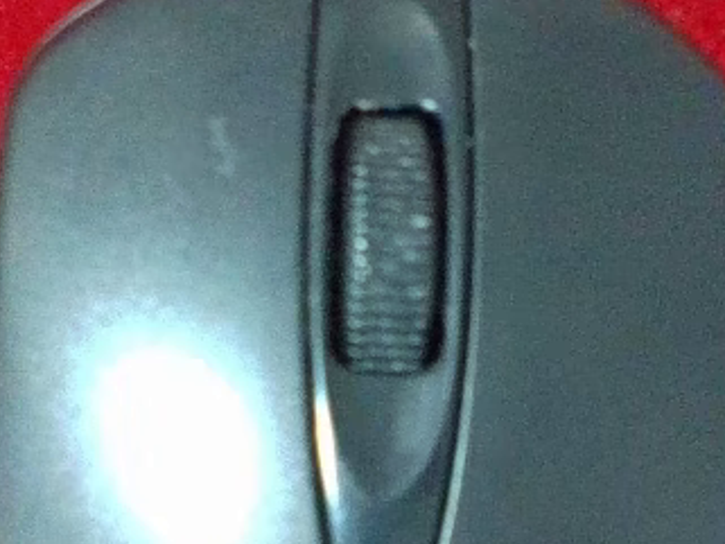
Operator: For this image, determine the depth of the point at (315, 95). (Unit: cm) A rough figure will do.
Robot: 10 cm
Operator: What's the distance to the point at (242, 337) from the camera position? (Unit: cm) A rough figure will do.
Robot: 10 cm
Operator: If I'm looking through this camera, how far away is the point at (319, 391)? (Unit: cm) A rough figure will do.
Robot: 9 cm
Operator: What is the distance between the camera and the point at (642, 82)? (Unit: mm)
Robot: 107 mm
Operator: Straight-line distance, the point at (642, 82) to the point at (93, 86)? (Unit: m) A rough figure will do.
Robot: 0.04 m
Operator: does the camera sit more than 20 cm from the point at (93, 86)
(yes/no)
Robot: no
